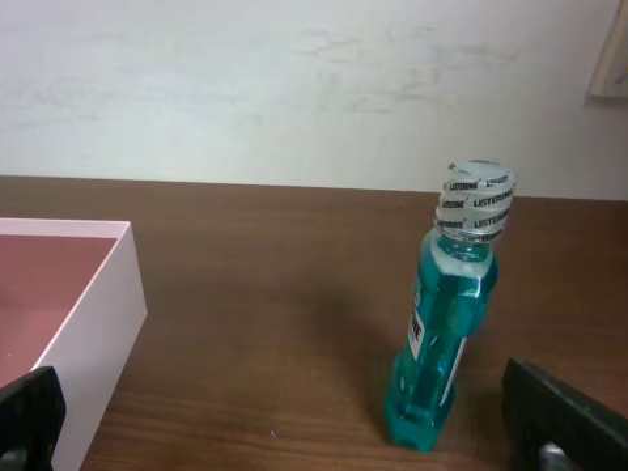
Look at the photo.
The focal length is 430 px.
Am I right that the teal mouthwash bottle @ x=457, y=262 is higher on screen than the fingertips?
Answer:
yes
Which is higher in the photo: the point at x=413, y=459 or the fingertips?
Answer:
the fingertips
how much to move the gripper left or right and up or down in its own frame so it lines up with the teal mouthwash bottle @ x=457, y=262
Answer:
right 9.1 cm / down 2.5 cm
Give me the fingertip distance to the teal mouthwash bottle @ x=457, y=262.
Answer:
approximately 14.3 cm
